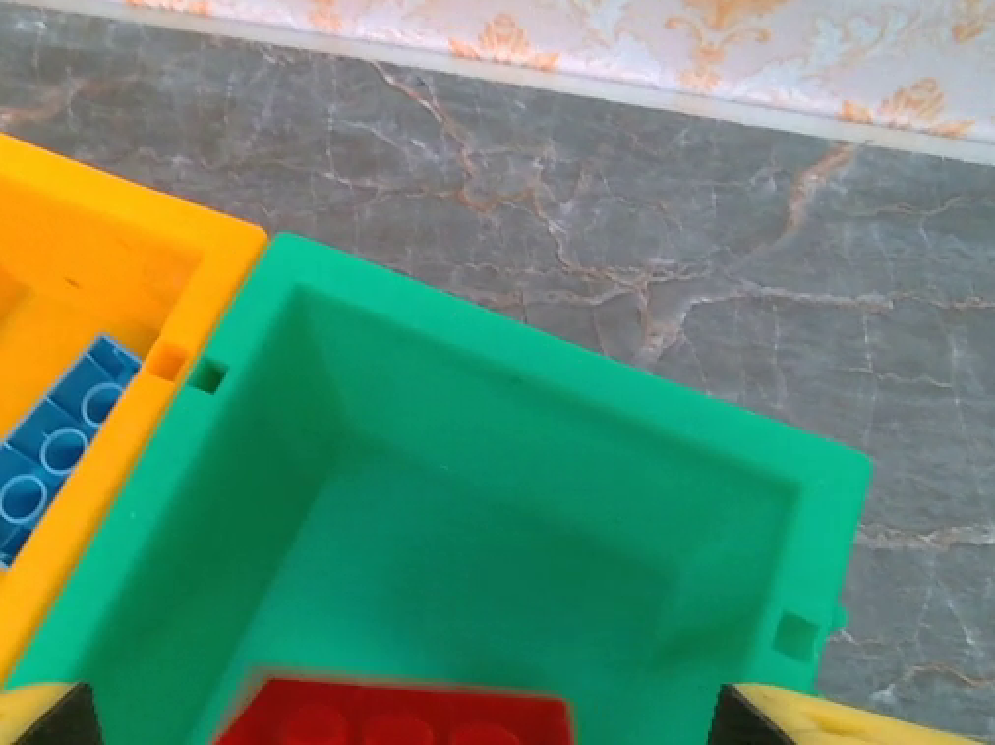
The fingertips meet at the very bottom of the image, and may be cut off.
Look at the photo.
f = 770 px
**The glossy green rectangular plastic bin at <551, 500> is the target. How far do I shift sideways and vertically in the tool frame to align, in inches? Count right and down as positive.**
[1.4, 0.9]

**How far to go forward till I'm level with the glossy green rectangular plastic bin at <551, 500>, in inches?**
3.6

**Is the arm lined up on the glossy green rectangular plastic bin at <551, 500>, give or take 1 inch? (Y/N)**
N

